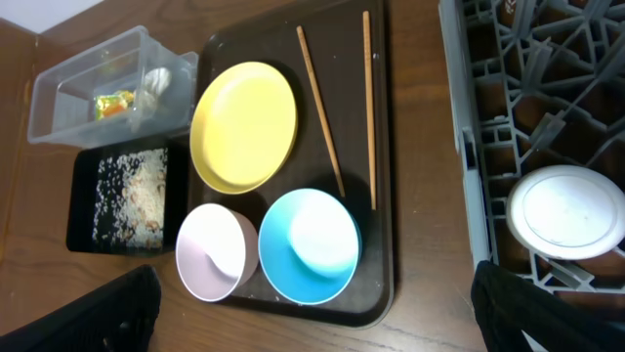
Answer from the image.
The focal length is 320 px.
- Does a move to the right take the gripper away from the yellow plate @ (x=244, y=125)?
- yep
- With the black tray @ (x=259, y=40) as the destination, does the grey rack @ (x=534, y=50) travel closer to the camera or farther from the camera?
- farther
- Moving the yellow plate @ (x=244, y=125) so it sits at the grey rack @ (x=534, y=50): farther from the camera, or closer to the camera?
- closer
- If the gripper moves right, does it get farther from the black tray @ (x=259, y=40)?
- yep
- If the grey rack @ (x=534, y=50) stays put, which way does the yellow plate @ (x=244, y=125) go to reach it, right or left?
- right
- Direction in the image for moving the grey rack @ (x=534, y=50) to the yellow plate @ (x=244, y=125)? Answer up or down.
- down
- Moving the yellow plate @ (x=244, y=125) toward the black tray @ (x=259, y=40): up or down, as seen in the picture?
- up
